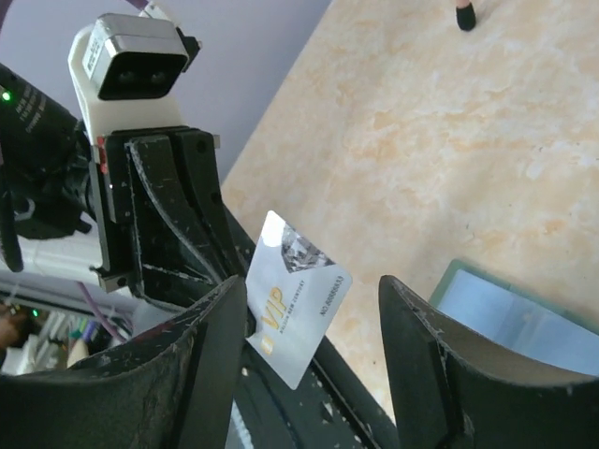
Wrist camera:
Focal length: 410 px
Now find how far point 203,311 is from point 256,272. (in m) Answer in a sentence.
The estimated distance from point 203,311 to point 256,272 is 0.107 m.

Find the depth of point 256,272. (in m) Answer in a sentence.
Point 256,272 appears at a camera distance of 0.211 m.

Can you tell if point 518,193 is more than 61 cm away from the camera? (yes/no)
No

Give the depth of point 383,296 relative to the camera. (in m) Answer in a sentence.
The range from the camera to point 383,296 is 0.139 m.

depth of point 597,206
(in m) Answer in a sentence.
The camera sees point 597,206 at a depth of 0.280 m.

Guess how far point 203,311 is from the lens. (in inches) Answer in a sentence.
Point 203,311 is at a depth of 4.1 in.

